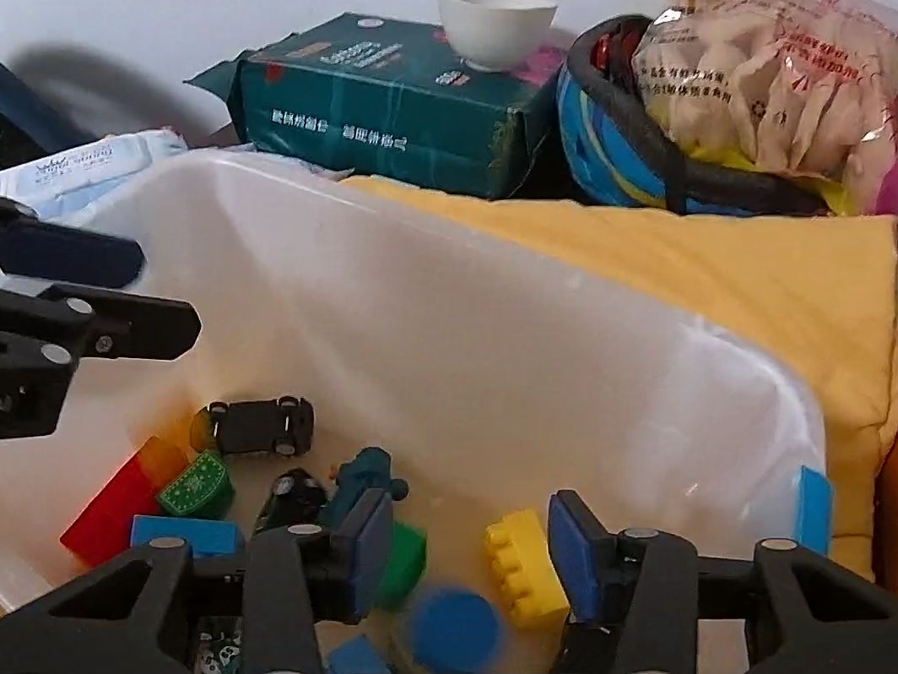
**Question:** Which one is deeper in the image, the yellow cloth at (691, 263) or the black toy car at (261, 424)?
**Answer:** the yellow cloth

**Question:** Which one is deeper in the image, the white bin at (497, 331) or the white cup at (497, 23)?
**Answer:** the white cup

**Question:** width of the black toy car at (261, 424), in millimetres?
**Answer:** approximately 26 millimetres

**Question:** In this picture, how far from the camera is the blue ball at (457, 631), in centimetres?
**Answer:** approximately 23.0 centimetres

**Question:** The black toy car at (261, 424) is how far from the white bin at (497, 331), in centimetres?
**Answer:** approximately 12.6 centimetres

